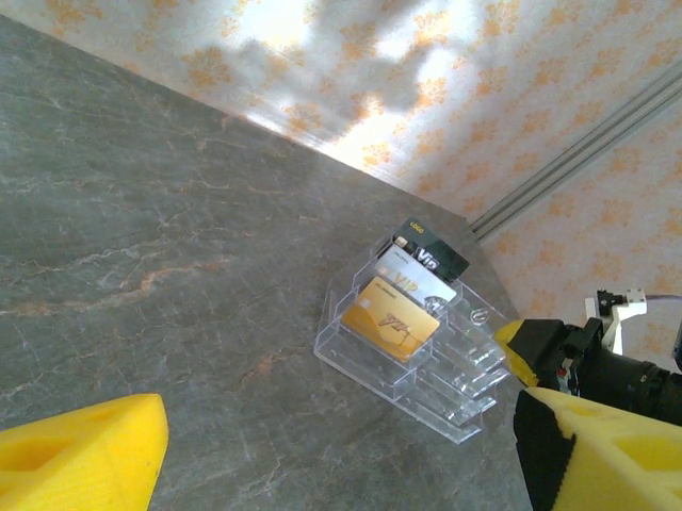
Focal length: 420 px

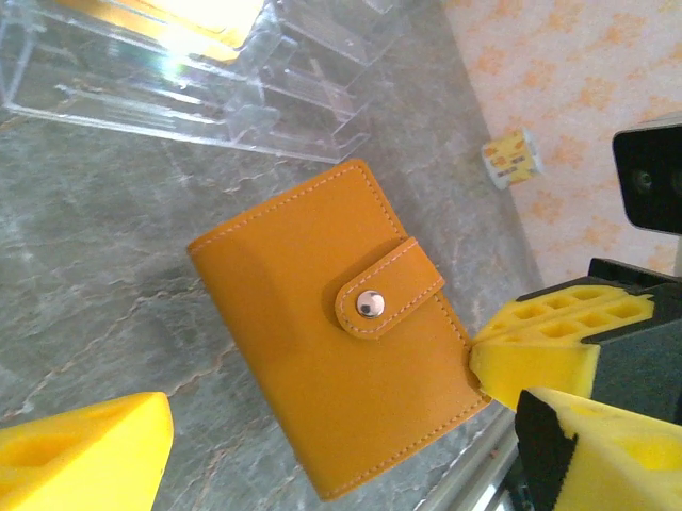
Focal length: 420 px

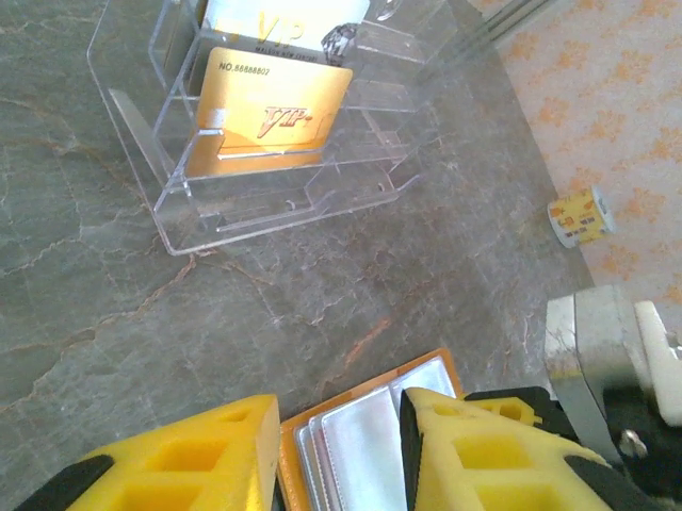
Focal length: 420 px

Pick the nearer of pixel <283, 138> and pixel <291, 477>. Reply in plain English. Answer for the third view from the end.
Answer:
Looking at pixel <283, 138> and pixel <291, 477>, what sits nearer the lens is pixel <291, 477>.
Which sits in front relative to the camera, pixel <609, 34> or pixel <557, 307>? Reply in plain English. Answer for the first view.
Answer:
Comparing pixel <609, 34> with pixel <557, 307>, the nearer to the camera is pixel <609, 34>.
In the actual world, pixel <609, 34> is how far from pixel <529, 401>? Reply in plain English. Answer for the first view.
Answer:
Measured point to point, pixel <609, 34> and pixel <529, 401> are 0.711 m apart.
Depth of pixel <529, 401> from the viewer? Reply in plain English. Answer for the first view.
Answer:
The depth of pixel <529, 401> is 0.086 m.
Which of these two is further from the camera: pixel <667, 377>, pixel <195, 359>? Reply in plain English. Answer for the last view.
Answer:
Between pixel <667, 377> and pixel <195, 359>, the greater distance from the camera belongs to pixel <195, 359>.
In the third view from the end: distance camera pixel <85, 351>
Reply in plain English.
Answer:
The depth of pixel <85, 351> is 0.265 m.
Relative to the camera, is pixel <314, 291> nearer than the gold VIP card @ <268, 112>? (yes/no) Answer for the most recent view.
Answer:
No.
